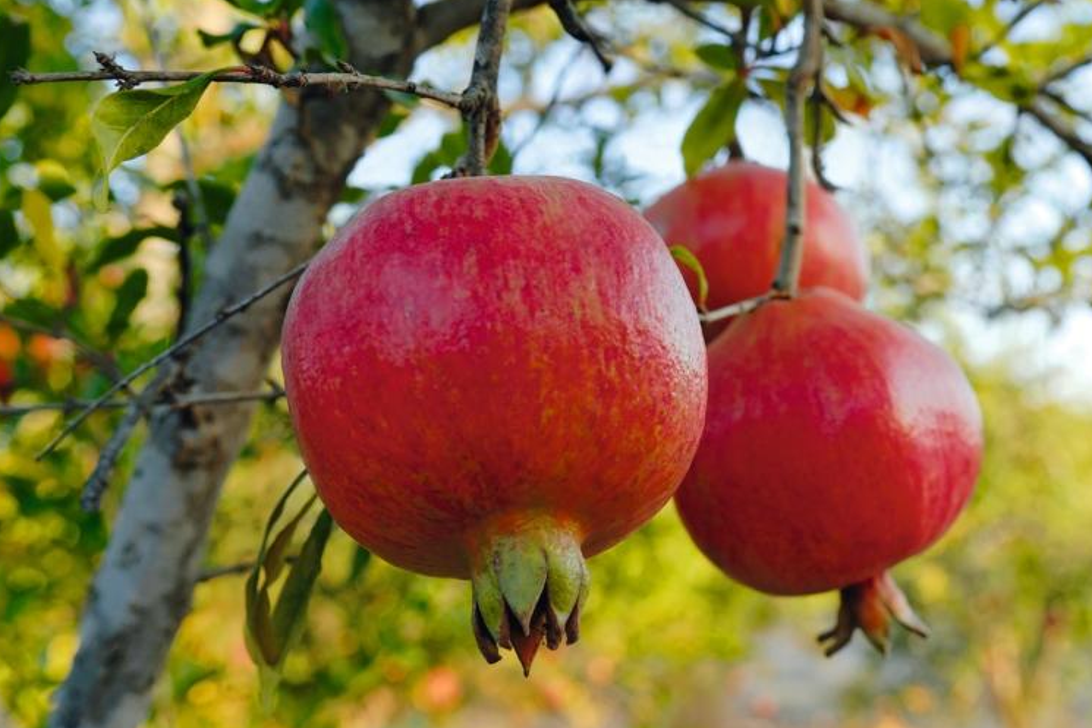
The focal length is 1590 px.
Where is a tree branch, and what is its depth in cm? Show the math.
Position in the image: (248, 78)
Edges: (10, 73), (459, 95)
Size in the image = sqrt((459 - 10)^2 + (95 - 73)^2) = 450 px
Actual size ≈ 8.7 cm
Distance = focal length * actual size / size in the image = 1590 * 8.7 / 450 = 30.7 cm
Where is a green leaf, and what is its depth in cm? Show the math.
Position in the image: (260, 592)
Edges: (264, 684), (296, 473)
Size in the image = sqrt((296 - 264)^2 + (684 - 473)^2) = 213 px
Actual size ≈ 5.5 cm
Distance = focal length * actual size / size in the image = 1590 * 5.5 / 213 = 41.1 cm
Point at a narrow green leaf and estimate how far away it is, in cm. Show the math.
Position in the image: (301, 585)
Edges: (279, 658), (326, 510)
Size in the image = sqrt((326 - 279)^2 + (658 - 510)^2) = 155 px
Actual size ≈ 4.1 cm
Distance = focal length * actual size / size in the image = 1590 * 4.1 / 155 = 42.1 cm
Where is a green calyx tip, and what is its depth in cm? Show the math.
Position in the image: (528, 589)
Edges: (524, 673), (544, 519)
Size in the image = sqrt((544 - 524)^2 + (673 - 519)^2) = 155 px
Actual size ≈ 3.3 cm
Distance = focal length * actual size / size in the image = 1590 * 3.3 / 155 = 33.9 cm
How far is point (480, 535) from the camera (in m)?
0.35
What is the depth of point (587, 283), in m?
0.33
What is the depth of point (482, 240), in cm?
33.0
